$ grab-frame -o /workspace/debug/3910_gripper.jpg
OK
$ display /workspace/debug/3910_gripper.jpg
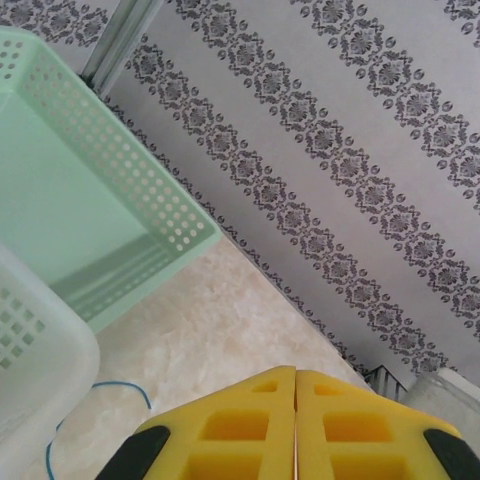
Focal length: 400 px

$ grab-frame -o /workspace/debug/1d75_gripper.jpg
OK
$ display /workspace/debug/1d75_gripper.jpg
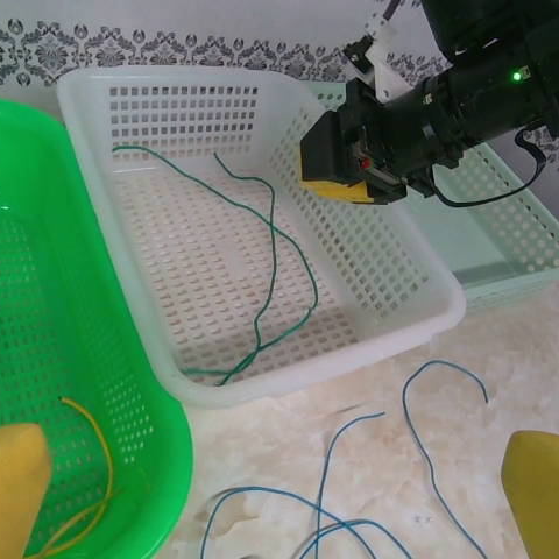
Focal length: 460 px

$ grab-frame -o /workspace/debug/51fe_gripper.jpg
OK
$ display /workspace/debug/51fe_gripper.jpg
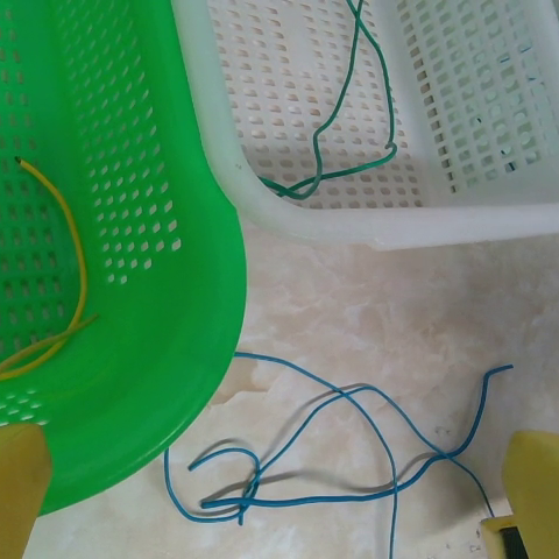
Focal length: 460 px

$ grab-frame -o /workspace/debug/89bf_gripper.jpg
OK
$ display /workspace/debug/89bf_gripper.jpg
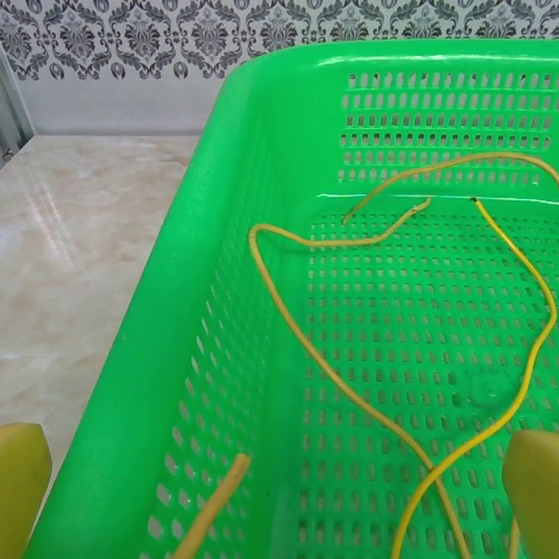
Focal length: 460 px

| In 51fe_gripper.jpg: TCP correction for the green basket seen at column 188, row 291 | Left: 3.0 cm; up: 0.2 cm. |
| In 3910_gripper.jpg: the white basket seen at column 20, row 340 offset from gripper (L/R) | Left: 18.7 cm. |
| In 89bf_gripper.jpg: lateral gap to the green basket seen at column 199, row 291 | Left: 2.4 cm. |
